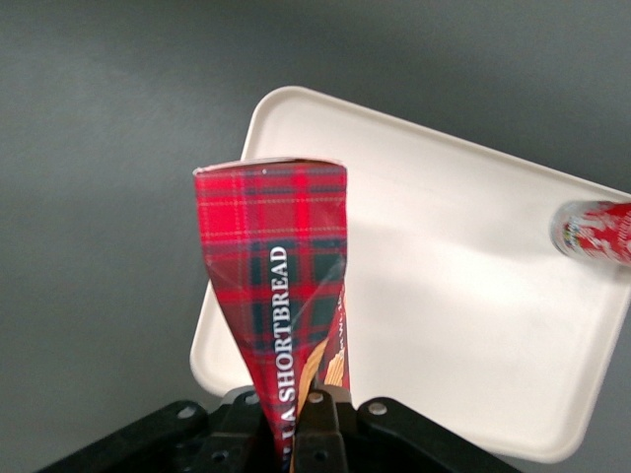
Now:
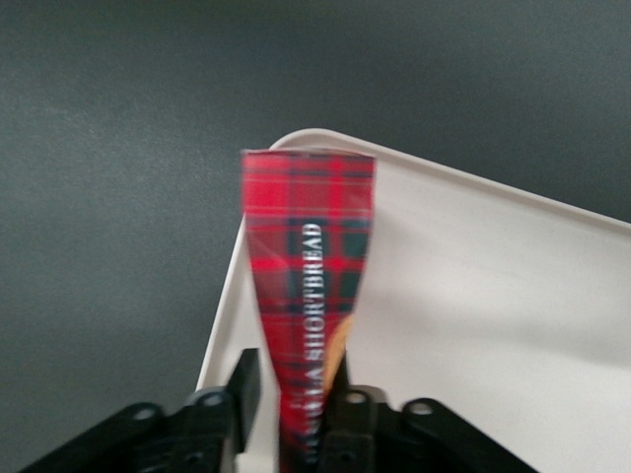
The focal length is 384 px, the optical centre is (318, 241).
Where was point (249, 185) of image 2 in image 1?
moved
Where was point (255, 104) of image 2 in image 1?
[252, 69]
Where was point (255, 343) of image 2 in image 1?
hidden
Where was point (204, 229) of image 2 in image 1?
[218, 154]
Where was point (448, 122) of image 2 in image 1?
[386, 82]
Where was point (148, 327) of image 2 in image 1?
[181, 219]
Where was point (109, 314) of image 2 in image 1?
[156, 210]
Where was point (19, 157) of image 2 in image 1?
[95, 104]
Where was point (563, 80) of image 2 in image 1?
[471, 52]
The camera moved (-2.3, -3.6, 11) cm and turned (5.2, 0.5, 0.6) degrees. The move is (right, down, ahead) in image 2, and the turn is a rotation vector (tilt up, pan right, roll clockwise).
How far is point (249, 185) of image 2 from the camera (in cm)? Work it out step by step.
In image 1: it moved, so can't triangulate
Depth by eye ~ 11.2 cm
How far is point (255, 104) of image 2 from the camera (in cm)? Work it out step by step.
In image 1: (252, 69)
Lens distortion: small
With the camera's turn undone = (252, 69) rotated by (-5.2, -0.5, -0.6) degrees = (249, 110)
Parallax in x = 249 - 255 = -6 px, too small to triangulate
Depth by eye ~ 21.5 cm
